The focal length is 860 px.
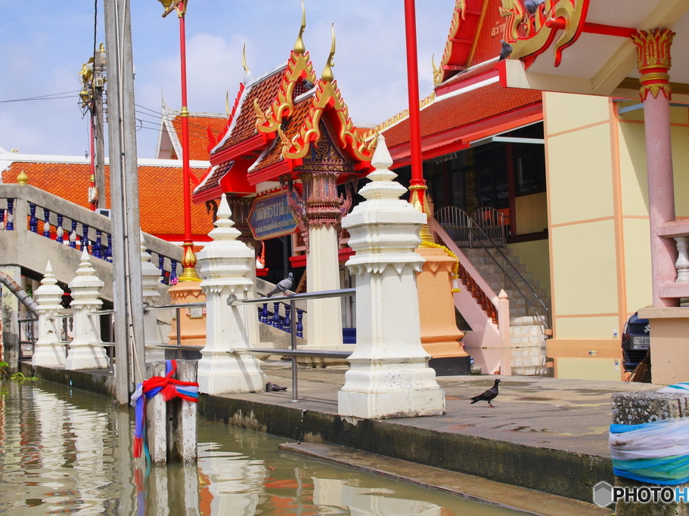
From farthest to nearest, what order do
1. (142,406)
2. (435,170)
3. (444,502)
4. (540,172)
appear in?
(435,170), (540,172), (142,406), (444,502)

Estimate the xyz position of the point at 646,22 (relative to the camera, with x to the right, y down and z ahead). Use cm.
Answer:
(300, -235, 858)

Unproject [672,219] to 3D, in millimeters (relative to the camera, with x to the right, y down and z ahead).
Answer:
(3205, -377, 8420)

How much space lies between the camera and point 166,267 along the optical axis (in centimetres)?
1687

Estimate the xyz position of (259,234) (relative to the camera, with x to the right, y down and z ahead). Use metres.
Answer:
(-1.42, -0.39, 14.24)

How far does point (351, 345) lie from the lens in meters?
12.3

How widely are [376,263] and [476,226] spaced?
55.5ft

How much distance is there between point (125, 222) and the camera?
9.33 metres

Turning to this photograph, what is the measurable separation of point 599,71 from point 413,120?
6.97 feet

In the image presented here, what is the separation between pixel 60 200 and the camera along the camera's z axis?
15654 mm

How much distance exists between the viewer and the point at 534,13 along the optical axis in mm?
9068

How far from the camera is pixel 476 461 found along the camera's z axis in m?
4.72

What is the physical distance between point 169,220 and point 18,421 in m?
18.8

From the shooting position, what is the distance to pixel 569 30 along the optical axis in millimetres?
8358

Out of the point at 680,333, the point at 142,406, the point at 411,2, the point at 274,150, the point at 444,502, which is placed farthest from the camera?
the point at 274,150

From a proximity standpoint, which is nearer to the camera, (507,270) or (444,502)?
(444,502)

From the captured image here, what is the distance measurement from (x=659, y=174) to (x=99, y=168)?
19162 millimetres

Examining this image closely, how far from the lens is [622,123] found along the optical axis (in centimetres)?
1583

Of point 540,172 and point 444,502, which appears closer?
point 444,502

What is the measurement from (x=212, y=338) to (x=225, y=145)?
6383mm

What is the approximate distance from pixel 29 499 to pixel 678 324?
601 cm

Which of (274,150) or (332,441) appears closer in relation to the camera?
(332,441)

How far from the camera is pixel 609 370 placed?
41.2 ft
